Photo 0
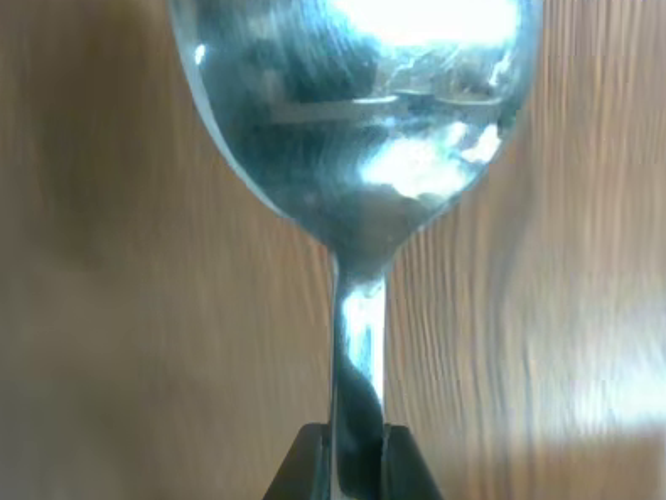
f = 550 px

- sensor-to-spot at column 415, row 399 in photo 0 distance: 19.8 centimeters
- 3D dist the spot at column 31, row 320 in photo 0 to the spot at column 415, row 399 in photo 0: 13.2 centimeters
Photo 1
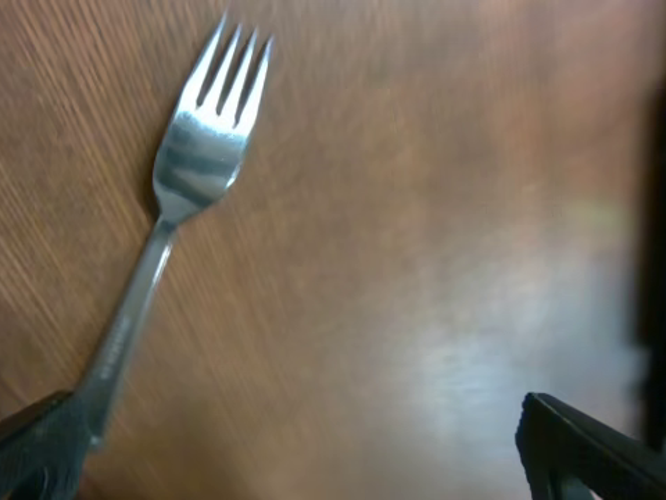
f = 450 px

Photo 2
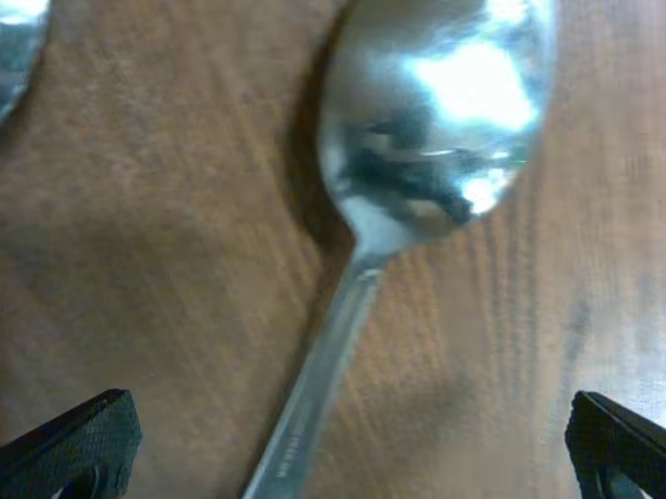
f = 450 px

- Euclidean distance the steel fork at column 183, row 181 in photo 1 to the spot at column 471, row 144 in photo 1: 12.0 centimeters
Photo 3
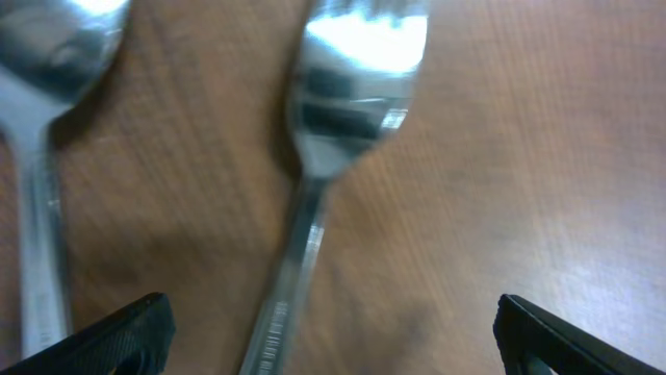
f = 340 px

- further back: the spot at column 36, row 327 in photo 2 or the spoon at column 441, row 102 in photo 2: the spot at column 36, row 327 in photo 2
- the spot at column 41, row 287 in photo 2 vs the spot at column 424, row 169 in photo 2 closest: the spot at column 424, row 169 in photo 2
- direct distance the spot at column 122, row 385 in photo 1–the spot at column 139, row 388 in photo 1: 0.7 centimeters
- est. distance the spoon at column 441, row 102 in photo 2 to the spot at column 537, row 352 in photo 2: 7.5 centimeters
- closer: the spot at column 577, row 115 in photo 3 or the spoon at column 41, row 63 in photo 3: the spoon at column 41, row 63 in photo 3
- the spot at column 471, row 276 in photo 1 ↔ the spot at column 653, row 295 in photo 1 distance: 13.2 centimeters
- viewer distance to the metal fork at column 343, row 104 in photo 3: 8.6 centimeters
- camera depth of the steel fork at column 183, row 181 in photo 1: 14.9 centimeters
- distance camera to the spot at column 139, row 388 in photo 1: 18.9 centimeters
